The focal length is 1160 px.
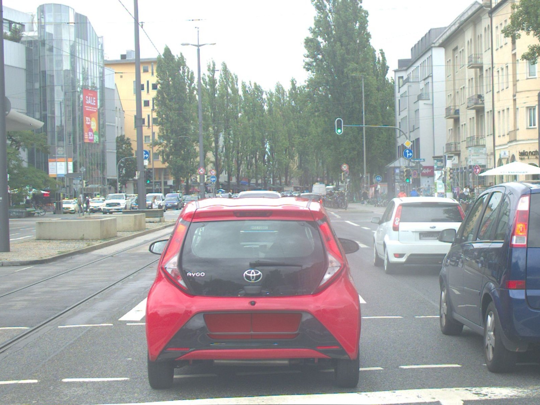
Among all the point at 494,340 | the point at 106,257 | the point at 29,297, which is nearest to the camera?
the point at 494,340

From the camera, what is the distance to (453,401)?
8.31 meters

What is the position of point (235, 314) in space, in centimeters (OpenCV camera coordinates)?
(-24, 78, 812)

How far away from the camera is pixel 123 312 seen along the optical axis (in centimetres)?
1465

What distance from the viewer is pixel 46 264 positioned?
25.1 m

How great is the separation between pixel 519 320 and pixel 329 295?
1.71 meters

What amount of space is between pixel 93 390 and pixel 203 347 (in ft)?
3.84

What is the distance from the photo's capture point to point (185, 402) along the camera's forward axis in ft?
27.5

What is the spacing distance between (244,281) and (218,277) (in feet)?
0.63

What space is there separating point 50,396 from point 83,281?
11521 millimetres

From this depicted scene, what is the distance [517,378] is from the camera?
9132 mm

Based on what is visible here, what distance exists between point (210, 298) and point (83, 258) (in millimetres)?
19630

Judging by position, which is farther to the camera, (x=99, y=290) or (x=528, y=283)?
(x=99, y=290)

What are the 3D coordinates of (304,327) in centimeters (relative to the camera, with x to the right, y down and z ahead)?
(25, 89, 822)

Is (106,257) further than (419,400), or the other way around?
(106,257)

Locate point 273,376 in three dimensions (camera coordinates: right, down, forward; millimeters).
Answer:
(23, 1267, 8465)

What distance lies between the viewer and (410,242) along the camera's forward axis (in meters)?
20.9

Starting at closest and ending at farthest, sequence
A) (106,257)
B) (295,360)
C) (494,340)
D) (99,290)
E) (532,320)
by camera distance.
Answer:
(295,360) < (532,320) < (494,340) < (99,290) < (106,257)

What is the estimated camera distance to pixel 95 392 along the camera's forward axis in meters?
8.81

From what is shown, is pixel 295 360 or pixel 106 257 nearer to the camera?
pixel 295 360

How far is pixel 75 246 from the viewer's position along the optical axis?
31038 mm

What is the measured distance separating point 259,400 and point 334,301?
0.93m

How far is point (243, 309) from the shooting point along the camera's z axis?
8130 millimetres
